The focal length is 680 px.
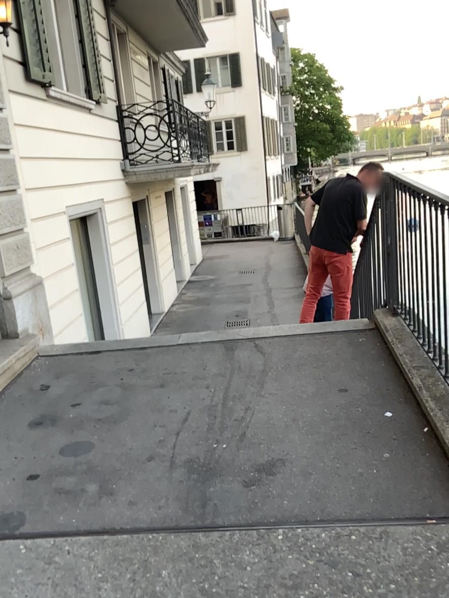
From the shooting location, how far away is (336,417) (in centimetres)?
363

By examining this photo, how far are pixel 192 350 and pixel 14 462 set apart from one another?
1.77m

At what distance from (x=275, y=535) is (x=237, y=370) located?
1.87 meters

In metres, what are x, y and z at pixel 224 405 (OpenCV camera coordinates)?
(0.00, 0.62, 3.91)

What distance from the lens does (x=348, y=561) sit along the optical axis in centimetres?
243

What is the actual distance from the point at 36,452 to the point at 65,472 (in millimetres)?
317

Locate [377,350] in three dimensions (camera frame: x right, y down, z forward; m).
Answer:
(1.05, 0.36, 4.63)

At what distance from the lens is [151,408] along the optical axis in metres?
3.97

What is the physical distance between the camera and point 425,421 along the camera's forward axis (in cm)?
354

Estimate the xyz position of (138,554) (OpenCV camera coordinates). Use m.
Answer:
(-0.33, 1.00, 2.58)

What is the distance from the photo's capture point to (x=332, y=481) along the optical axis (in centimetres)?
301

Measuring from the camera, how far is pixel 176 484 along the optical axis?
10.1 ft

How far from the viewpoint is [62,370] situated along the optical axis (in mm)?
4854

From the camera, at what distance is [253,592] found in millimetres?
2286

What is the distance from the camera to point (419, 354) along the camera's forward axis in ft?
12.8
